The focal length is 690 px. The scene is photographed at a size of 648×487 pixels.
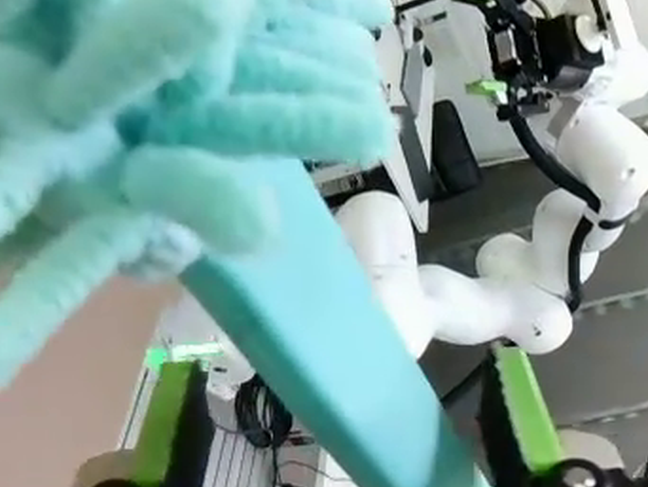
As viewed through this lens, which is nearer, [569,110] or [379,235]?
[569,110]

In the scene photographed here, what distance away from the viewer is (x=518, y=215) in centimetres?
375.1

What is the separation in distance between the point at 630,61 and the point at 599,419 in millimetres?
2485

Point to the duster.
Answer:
(59,33)

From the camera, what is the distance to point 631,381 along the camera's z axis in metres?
2.861

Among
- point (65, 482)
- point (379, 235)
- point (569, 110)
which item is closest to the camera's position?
point (65, 482)

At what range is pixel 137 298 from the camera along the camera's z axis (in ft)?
2.622

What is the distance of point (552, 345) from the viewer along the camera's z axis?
1.077 metres

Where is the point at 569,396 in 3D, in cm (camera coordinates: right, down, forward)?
(111.9, 71.2, 296.8)

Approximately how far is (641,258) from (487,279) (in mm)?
2516

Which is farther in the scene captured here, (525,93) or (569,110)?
(569,110)

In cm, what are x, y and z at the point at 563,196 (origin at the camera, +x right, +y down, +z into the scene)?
(34.5, -6.7, 95.0)

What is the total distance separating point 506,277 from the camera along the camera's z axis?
1.111 m

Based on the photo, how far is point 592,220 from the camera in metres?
0.856

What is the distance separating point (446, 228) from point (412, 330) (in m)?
3.052

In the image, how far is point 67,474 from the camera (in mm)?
632

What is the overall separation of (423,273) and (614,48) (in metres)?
0.456

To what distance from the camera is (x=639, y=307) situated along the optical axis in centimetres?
308.5
